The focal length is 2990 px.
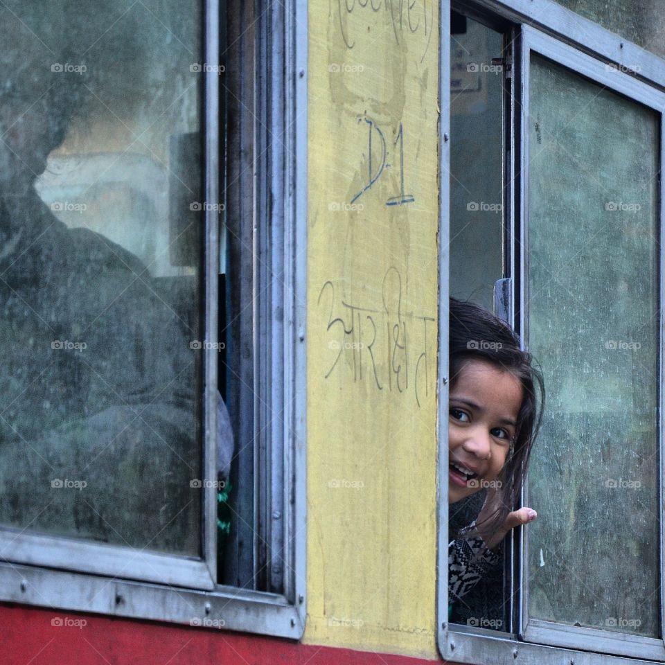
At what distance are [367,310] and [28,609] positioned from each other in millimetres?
2512

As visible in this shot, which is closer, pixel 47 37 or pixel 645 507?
pixel 47 37

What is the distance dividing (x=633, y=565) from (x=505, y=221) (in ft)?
5.94

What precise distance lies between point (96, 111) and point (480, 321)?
3.23 meters

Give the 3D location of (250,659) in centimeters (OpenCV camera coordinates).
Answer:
(-22, 86, 785)

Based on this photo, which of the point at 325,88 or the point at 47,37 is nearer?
the point at 47,37

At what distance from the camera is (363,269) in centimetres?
893

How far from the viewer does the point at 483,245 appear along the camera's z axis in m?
13.6

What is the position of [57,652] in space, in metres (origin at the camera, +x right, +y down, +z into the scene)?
(-0.62, 0.73, 6.78)

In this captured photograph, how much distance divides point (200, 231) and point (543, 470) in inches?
136

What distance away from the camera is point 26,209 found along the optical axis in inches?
283

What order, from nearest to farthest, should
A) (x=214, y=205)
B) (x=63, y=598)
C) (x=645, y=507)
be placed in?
(x=63, y=598)
(x=214, y=205)
(x=645, y=507)

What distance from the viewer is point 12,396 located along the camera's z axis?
7.03 metres

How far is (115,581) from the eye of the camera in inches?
277

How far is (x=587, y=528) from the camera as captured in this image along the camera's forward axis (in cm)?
1158

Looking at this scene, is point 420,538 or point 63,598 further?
point 420,538

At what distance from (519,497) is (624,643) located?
1.20 m

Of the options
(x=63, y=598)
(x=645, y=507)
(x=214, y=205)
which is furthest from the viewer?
(x=645, y=507)

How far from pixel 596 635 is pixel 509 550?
0.84 metres

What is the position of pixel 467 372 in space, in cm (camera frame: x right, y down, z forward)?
(47, 14, 1046)

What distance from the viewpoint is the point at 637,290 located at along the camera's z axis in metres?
12.3

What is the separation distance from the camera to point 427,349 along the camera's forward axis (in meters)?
9.42

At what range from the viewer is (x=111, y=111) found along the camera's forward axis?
764cm
